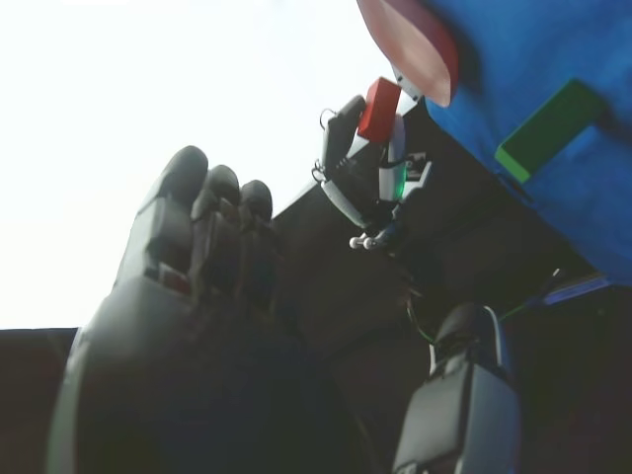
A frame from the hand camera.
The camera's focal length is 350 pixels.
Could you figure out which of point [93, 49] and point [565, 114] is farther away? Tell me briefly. Point [93, 49].
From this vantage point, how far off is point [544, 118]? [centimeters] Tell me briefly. Maybe 20 cm.
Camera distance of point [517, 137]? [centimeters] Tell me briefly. Estimated at 21 cm.
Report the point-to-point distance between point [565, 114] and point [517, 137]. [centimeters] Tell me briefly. They're about 3 cm apart.
